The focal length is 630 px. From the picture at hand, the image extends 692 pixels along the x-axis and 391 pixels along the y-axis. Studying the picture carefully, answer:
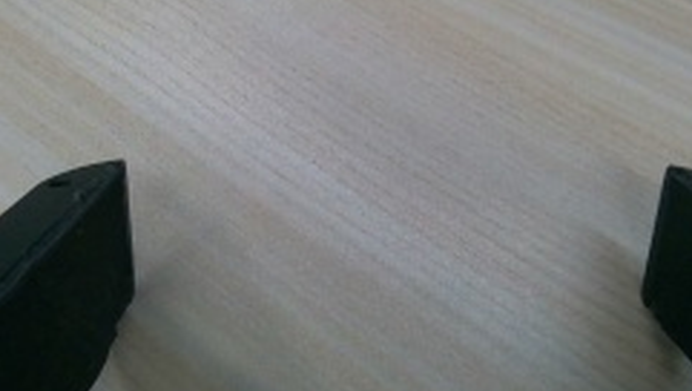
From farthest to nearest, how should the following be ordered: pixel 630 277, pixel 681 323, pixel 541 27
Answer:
pixel 541 27, pixel 630 277, pixel 681 323

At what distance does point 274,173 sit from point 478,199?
3.7cm

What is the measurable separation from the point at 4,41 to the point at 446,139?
0.300 feet

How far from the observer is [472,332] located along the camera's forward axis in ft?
0.338

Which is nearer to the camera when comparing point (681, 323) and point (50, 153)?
point (681, 323)

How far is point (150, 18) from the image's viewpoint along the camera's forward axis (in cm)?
12.7

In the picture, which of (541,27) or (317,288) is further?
(541,27)

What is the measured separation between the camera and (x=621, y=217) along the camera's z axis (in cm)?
11.1

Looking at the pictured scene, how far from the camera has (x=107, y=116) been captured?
11.7 centimetres

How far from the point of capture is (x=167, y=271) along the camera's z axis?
0.106m

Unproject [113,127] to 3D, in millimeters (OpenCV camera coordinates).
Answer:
(-44, -13, 116)

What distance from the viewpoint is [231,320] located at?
10.3 cm

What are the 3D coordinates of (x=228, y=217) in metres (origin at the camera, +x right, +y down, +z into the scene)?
(-0.021, 0.004, 0.110)

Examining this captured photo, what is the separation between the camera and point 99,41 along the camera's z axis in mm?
124

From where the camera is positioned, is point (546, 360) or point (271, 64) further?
point (271, 64)

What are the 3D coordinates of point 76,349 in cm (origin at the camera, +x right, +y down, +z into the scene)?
(-3.1, 1.8, 7.3)

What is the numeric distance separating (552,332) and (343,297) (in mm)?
34

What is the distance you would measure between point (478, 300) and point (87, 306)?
0.199 feet

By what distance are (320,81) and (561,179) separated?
48 mm

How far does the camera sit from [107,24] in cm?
12.6

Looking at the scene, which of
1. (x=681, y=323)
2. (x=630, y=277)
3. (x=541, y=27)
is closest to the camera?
(x=681, y=323)

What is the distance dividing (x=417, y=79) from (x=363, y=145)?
0.72 inches

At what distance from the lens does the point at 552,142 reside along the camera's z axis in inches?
4.60
